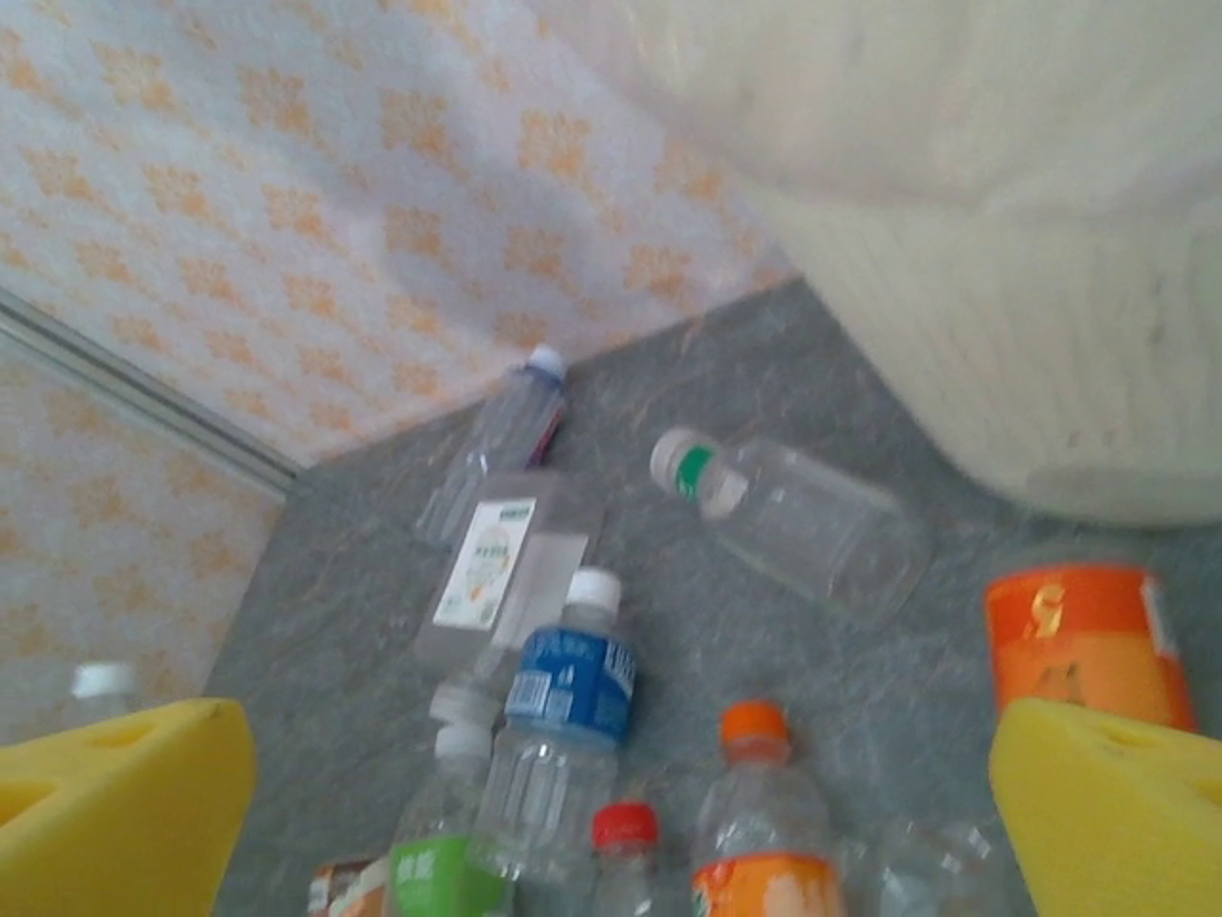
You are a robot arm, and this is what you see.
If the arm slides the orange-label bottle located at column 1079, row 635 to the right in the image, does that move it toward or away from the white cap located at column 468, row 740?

Away from

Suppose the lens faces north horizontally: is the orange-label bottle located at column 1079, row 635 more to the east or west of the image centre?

East

